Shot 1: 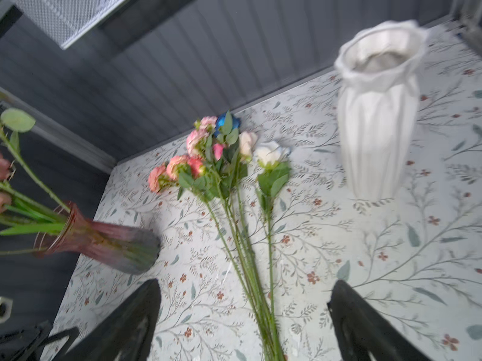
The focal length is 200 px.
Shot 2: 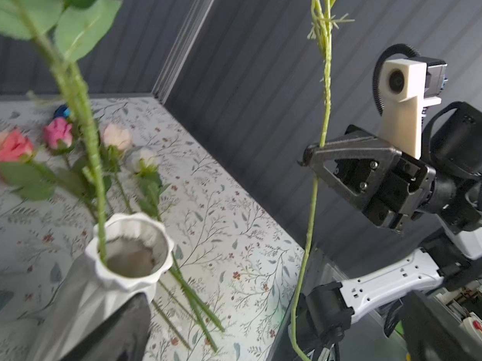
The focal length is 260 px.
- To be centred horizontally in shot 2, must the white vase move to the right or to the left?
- right
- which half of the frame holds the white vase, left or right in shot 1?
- right
